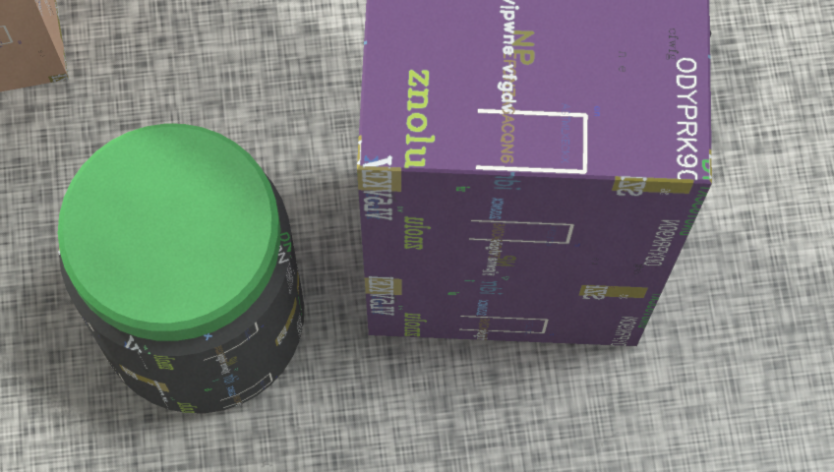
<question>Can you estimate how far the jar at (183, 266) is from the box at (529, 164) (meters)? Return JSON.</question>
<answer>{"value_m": 0.121}</answer>
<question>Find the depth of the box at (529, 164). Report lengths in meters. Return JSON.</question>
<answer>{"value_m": 0.490}</answer>
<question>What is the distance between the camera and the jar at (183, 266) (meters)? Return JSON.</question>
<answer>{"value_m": 0.548}</answer>
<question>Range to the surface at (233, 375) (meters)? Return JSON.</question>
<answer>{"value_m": 0.597}</answer>
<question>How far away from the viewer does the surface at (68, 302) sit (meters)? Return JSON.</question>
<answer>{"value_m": 0.653}</answer>
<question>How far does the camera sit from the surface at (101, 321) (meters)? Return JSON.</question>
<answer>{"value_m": 0.560}</answer>
